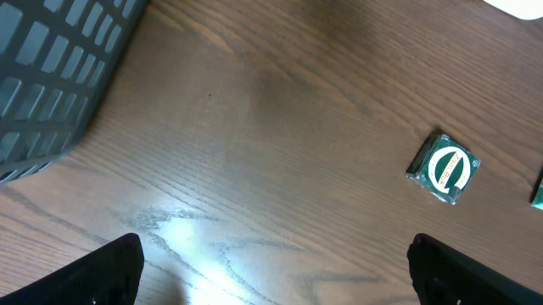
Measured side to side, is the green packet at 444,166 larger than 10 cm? no
